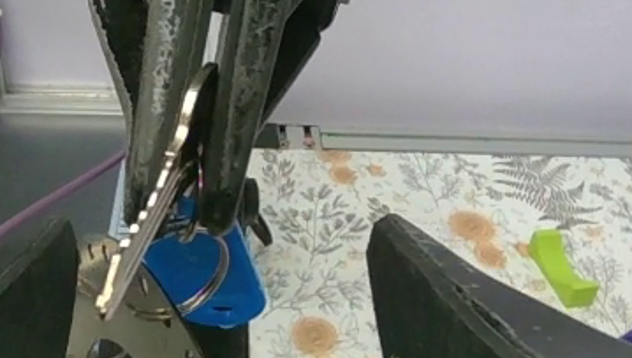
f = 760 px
1. Given the spot at <587, 11> and the spot at <166, 113>, return the one closer to the camera. Return JSON.
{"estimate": "spot at <166, 113>"}
2. Along the viewing direction, how far away is the spot at <87, 177>, in millimetres? A rough figure will do. Return JSON.
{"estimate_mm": 774}
3. Depth-wise, which is further back, the spot at <11, 184> or the spot at <560, 133>? Return JSON.
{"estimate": "spot at <560, 133>"}
4. When you look at this picture and think about how far things are from the camera, which would you say is nearer, the spot at <430, 346> or the spot at <539, 335>? Return JSON.
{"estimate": "spot at <539, 335>"}
